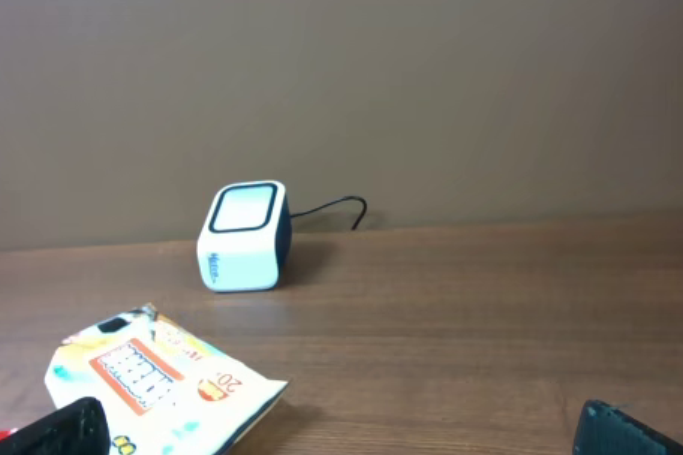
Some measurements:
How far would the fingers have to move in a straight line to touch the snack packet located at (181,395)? ~284 mm
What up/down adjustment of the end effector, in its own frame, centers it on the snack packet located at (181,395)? down: 170 mm
